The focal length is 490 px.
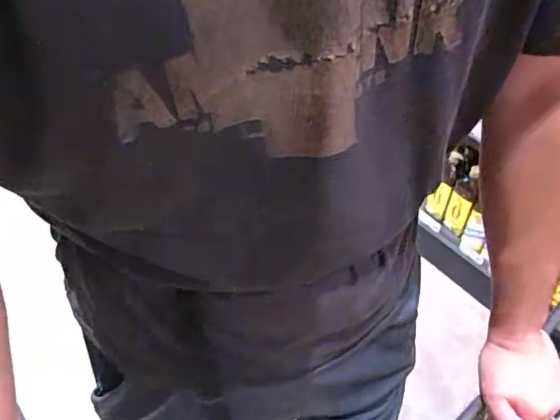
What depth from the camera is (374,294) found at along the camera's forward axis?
0.43 m

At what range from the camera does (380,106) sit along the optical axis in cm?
28.4

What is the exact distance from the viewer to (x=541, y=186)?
376 millimetres

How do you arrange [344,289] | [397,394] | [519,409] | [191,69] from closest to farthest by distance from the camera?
[191,69]
[344,289]
[519,409]
[397,394]

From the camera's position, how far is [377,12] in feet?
0.80

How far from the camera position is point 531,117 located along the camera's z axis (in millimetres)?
365

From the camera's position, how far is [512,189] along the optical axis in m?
0.40

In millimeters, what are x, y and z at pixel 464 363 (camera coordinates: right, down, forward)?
(533, 445, 1345)

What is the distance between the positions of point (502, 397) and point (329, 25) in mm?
389

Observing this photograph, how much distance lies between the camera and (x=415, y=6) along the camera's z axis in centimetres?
24.7

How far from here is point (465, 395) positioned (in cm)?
126.5

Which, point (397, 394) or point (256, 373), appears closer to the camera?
point (256, 373)

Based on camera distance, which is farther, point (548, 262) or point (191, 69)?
point (548, 262)

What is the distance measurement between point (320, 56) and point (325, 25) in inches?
0.54

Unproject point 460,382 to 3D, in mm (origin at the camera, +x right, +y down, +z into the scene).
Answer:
(508, 485, 1297)

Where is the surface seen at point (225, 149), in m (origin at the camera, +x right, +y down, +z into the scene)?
(-0.029, -0.031, 0.279)

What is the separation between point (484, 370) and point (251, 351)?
0.24 m

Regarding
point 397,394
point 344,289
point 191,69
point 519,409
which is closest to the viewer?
point 191,69

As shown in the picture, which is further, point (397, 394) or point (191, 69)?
point (397, 394)

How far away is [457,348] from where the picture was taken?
4.581 feet

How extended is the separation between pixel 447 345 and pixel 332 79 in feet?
4.39

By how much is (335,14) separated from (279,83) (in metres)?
0.04
